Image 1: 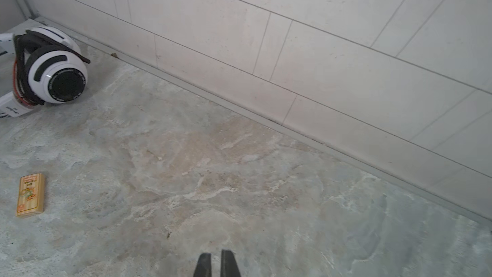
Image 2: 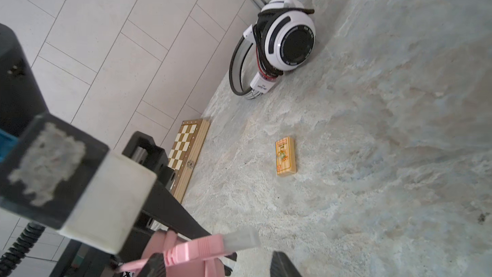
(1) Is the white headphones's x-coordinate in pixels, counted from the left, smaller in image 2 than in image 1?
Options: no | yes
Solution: no
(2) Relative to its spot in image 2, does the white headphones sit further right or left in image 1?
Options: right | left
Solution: left
